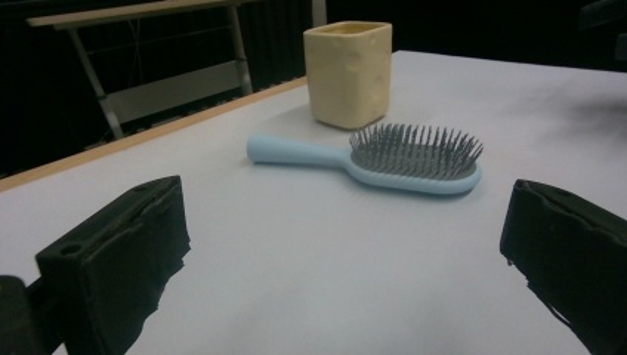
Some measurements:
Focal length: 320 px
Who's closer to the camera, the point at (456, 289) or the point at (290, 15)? The point at (456, 289)
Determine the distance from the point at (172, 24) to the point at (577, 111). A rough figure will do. About 1960 mm
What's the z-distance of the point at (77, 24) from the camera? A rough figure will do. About 1012 mm
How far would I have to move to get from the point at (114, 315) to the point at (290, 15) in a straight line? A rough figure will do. About 2705 mm
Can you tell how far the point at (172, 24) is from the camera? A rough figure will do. About 1795 mm
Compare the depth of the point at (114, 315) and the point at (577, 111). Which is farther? The point at (577, 111)
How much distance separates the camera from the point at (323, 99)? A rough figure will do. About 392 mm
